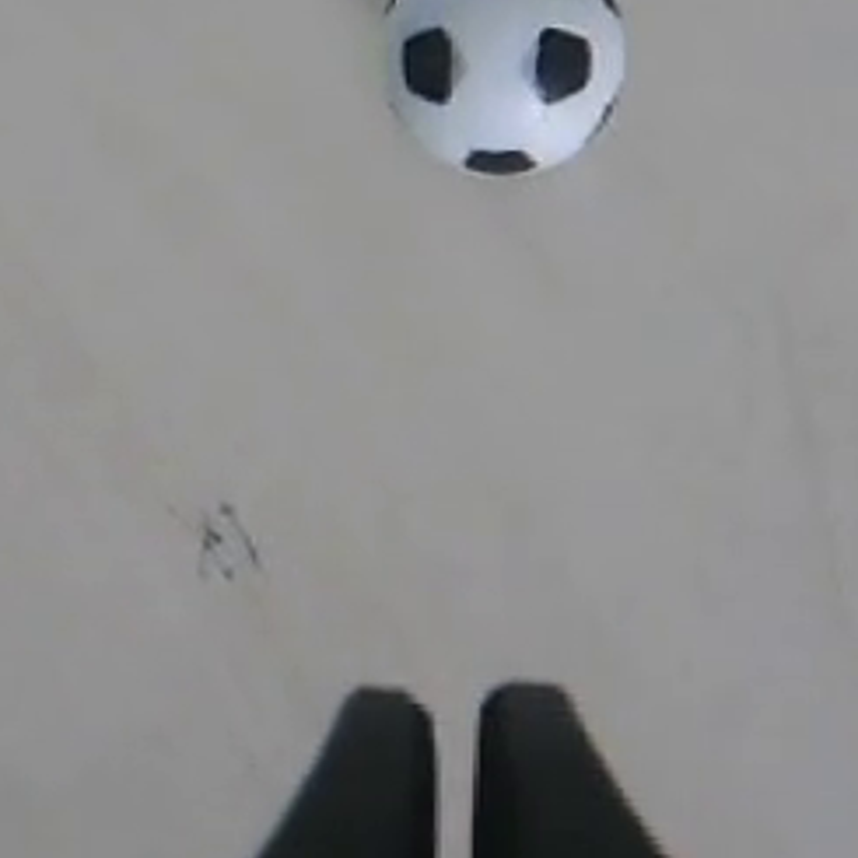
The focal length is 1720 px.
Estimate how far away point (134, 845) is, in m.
0.275
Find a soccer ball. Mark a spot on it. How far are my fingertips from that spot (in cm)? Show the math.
Where the fingertips would meet: at (460, 808), depth: about 12.0 cm
Soccer ball: at (509, 47), depth: about 23.0 cm
Ahead = object depth - fingertip depth = 23.0 - 12.0 = 11.0 cm
Right of the fingertips: about 0.6 cm
Down from the fingertips: about -7.2 cm
Distance = sqrt(ahead^2 + right^2 + down^2) = sqrt(11.0^2 + 0.6^2 + (-7.2)^2) = 13.2 cm
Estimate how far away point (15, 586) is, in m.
0.278
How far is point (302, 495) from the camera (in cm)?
27.0
